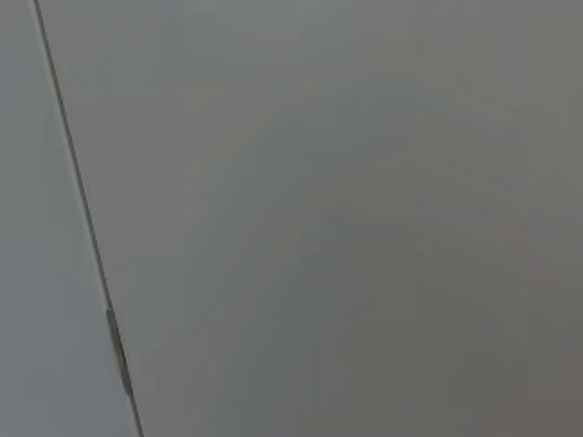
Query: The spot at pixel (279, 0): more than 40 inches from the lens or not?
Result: nope
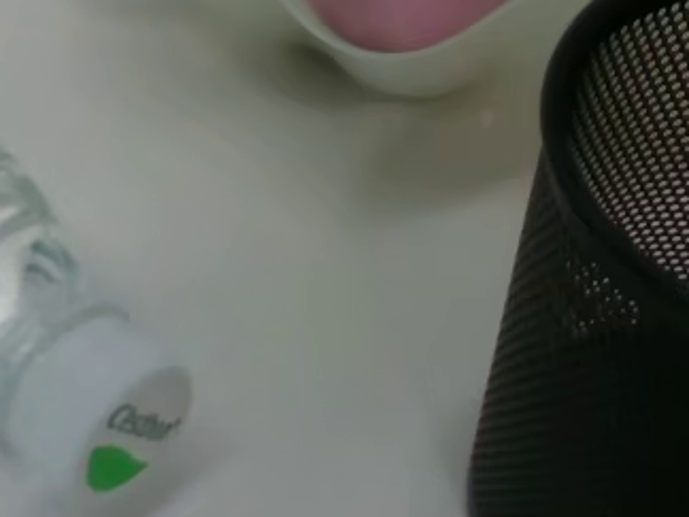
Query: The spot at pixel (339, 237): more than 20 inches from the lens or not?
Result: nope
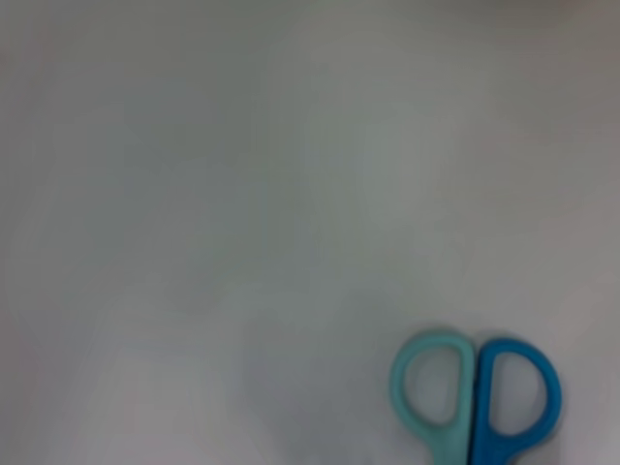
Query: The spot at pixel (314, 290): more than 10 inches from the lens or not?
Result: nope
